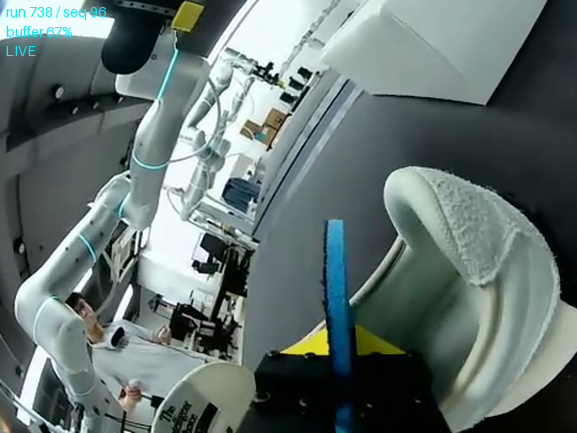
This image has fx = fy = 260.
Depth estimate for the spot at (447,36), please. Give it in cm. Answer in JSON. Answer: {"estimate_cm": 15.3}
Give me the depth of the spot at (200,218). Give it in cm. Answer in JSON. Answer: {"estimate_cm": 201.2}
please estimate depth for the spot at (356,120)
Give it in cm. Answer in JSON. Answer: {"estimate_cm": 53.5}
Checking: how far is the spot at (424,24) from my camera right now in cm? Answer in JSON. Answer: {"estimate_cm": 15.0}
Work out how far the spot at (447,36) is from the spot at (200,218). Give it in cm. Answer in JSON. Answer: {"estimate_cm": 205.0}
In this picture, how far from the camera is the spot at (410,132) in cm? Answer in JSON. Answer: {"estimate_cm": 30.2}
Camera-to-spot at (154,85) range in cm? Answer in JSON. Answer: {"estimate_cm": 37.0}
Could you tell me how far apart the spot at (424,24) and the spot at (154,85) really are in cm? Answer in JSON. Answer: {"estimate_cm": 41.7}
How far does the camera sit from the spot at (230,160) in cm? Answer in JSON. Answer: {"estimate_cm": 444.4}
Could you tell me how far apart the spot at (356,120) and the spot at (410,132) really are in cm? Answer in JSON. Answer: {"estimate_cm": 25.5}
